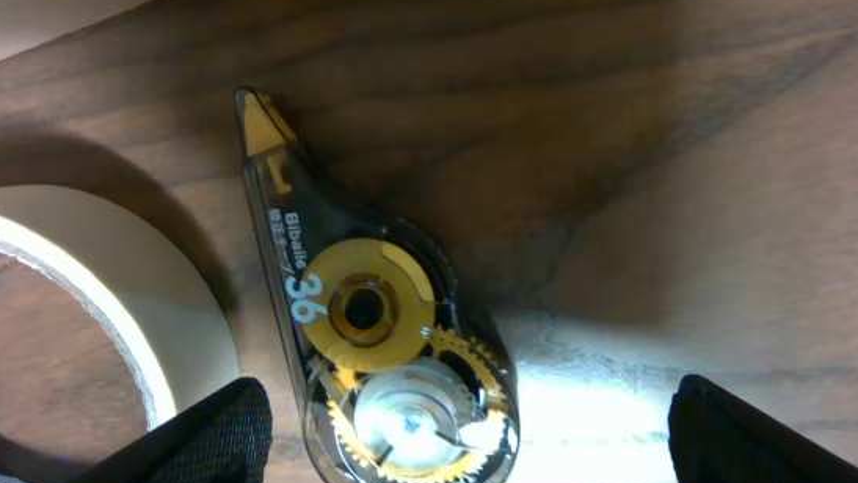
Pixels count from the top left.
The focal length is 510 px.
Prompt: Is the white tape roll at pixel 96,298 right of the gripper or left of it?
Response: Confirmed: left.

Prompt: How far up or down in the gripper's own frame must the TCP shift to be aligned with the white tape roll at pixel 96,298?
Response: Go 2.1cm up.

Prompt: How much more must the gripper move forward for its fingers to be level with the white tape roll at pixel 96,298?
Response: Around 0.8cm to go.

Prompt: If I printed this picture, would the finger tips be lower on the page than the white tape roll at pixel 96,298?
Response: Yes.

